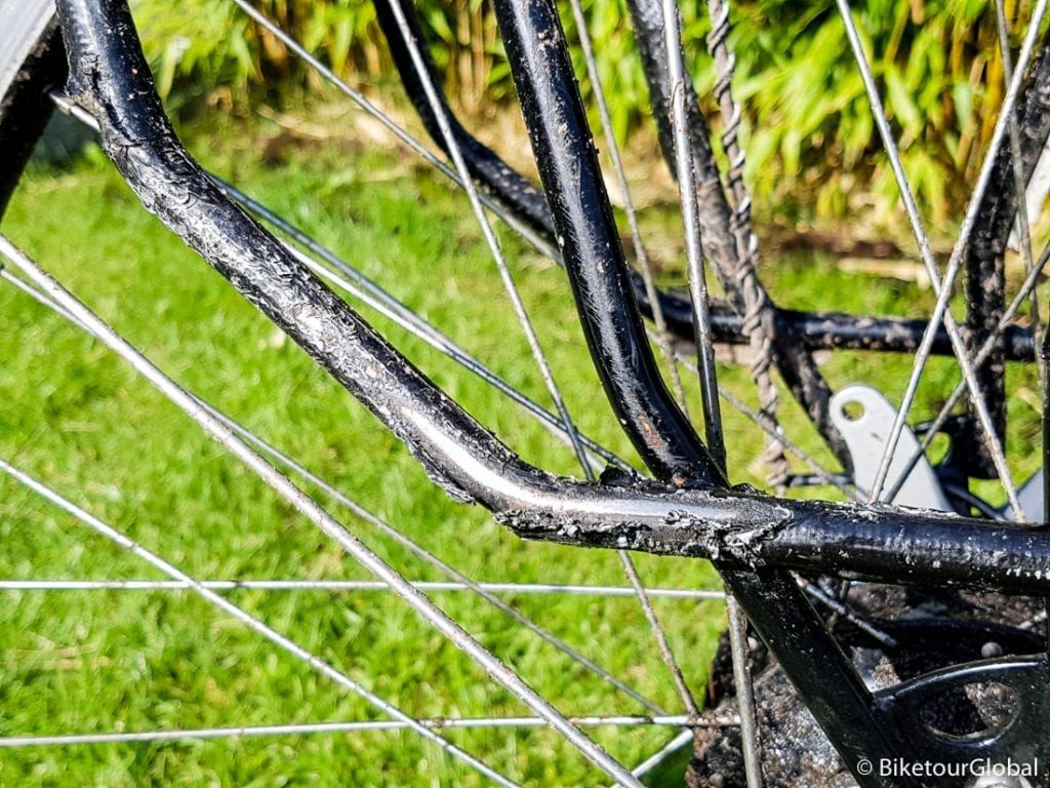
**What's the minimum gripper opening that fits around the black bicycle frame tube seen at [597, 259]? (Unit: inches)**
Edge to edge, the black bicycle frame tube seen at [597, 259] spans 0.4 inches.

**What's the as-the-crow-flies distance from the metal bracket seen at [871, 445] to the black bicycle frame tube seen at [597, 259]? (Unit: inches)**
The metal bracket seen at [871, 445] and the black bicycle frame tube seen at [597, 259] sit about 4.8 inches from each other.

